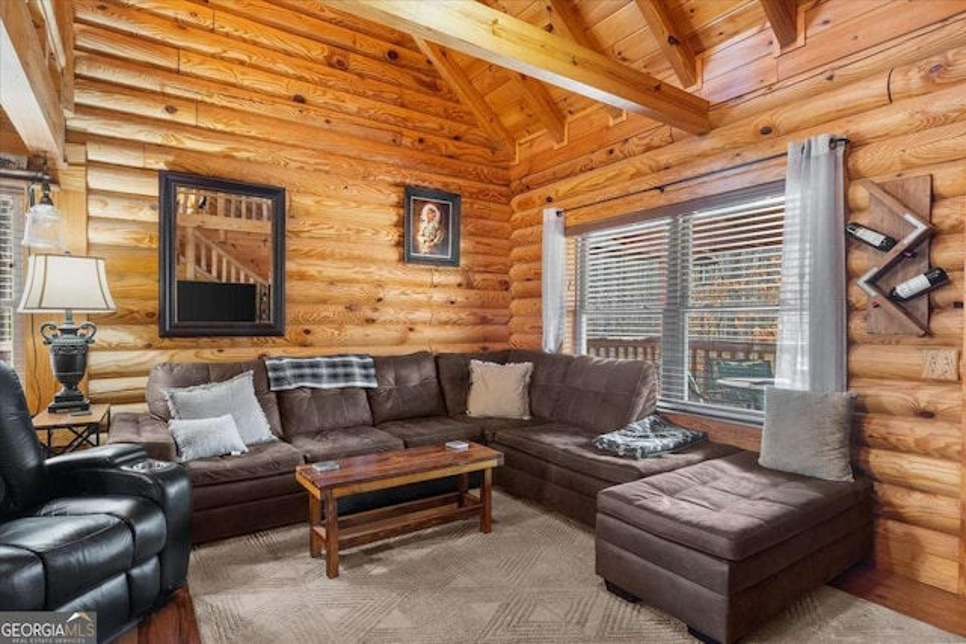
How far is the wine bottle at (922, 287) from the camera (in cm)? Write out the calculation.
Endpoints: (891, 299), (946, 272)
Real span: about 28.5 cm
Span in pixels = sqrt((946 - 891)^2 + (299 - 272)^2) = 61 px
Focal length: about 540 px
Distance = focal length * real span / span in pixels = 540 * 28.5 / 61 = 252.3 cm
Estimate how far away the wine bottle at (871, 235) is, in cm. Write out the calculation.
Endpoints: (846, 226), (893, 247)
Real span: about 25.7 cm
Span in pixels = sqrt((893 - 846)^2 + (247 - 226)^2) = 51 px
Distance = focal length * real span / span in pixels = 540 * 25.7 / 51 = 272.1 cm
